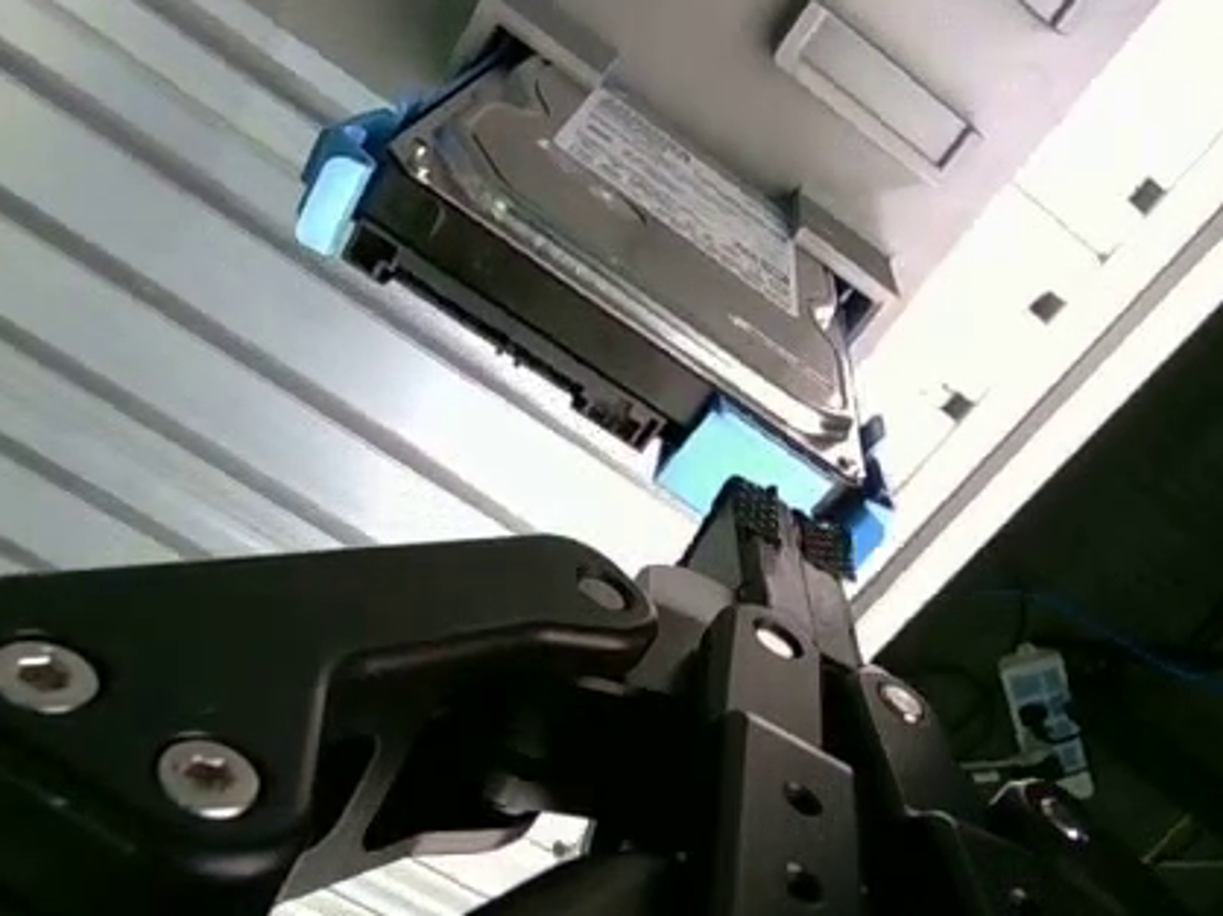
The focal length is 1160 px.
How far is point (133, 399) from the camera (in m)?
0.376
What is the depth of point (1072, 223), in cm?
33.3
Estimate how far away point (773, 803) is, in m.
0.091
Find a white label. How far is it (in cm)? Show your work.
Position in the image: (607, 136)
Opposite edges: (576, 114), (798, 271)
Size in the image = sqrt((798 - 576)^2 + (271 - 114)^2) = 272 px
True size ≈ 6.2 cm
Distance from the camera = focal length * true size / size in the image = 1160 * 6.2 / 272 = 26.4 cm
